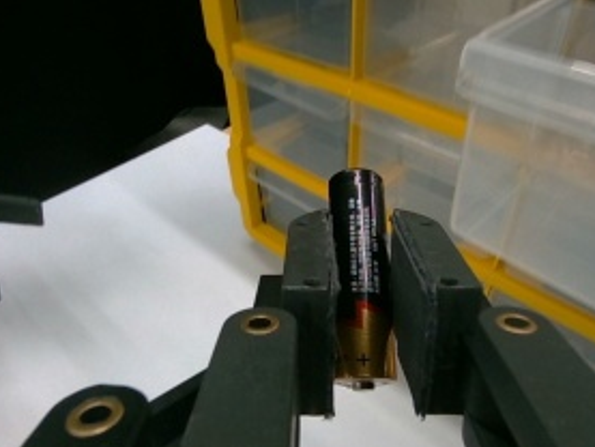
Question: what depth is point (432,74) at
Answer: Close to 10.4in.

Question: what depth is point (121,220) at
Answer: Close to 21.8in.

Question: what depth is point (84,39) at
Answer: Close to 50.0in.

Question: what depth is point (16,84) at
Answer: Close to 45.2in.

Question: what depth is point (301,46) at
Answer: Close to 12.9in.

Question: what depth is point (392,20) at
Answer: Close to 10.4in.

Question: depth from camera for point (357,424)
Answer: Maybe 13.7in.

